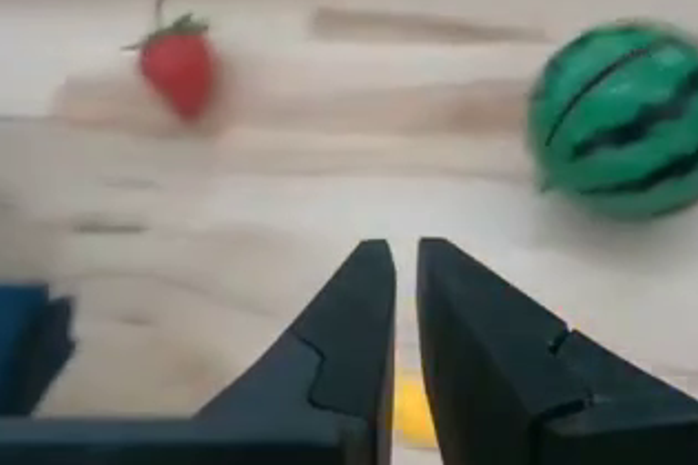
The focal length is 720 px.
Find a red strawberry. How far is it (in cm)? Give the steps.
Position in the image: (178, 67)
Endpoints: (142, 38), (215, 84)
Apparent size = √((215 − 142)² + (84 − 38)²) = 86 px
Real size ≈ 3.7 cm
Distance from the camera = focal length × real size ÷ apparent size = 720 × 3.7 ÷ 86 = 31.0 cm
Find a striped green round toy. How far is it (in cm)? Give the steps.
Position in the image: (632, 118)
Endpoints: (631, 23), (631, 220)
Apparent size = 220 − 23 = 197 px
Real size ≈ 5.9 cm
Distance from the camera = focal length × real size ÷ apparent size = 720 × 5.9 ÷ 197 = 21.6 cm
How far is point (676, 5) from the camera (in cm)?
29.0
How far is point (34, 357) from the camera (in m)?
0.160
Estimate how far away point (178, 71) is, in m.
0.304
